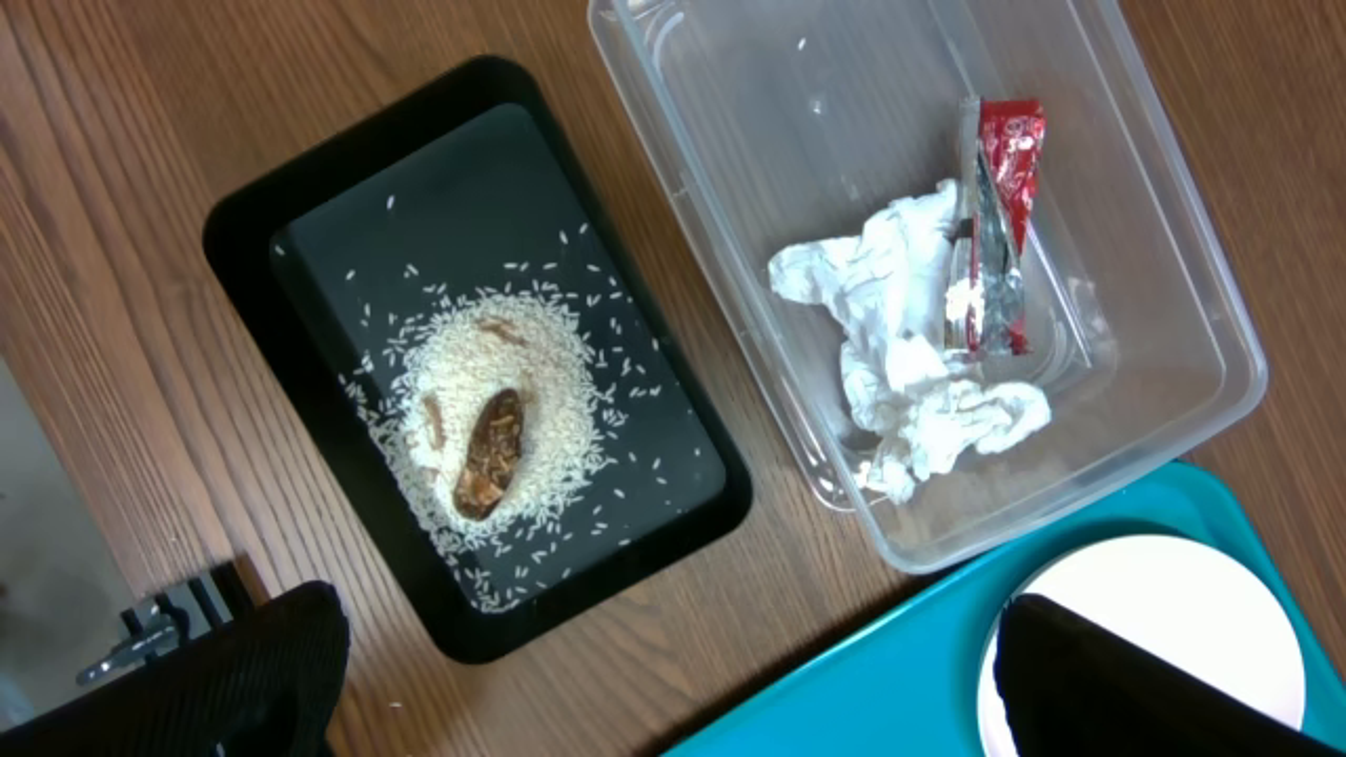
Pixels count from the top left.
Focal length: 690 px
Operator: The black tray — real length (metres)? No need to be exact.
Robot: Probably 0.28m.
